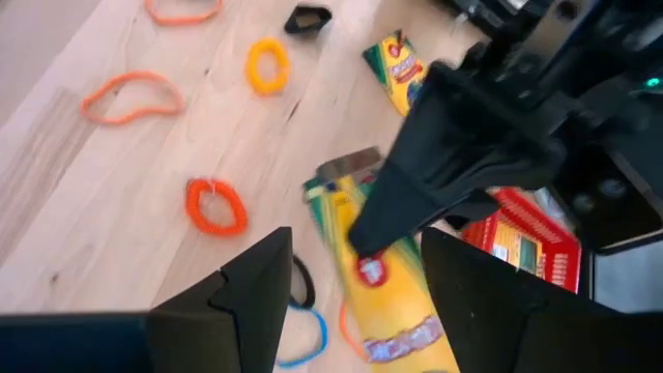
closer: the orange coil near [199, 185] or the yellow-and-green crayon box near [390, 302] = yellow-and-green crayon box
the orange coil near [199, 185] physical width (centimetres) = 5
